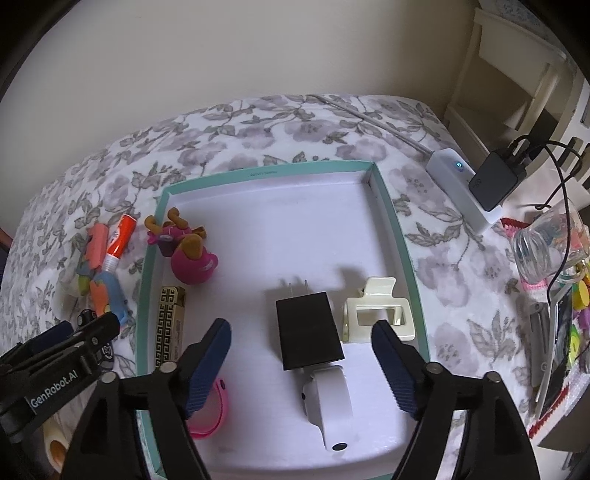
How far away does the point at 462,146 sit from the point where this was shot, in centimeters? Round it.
33 centimeters
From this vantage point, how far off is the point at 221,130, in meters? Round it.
0.29 meters
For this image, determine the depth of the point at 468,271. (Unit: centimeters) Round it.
19 centimeters
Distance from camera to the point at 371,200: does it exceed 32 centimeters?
No
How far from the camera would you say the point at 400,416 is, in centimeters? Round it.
14 centimeters
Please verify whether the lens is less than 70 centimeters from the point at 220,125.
Yes
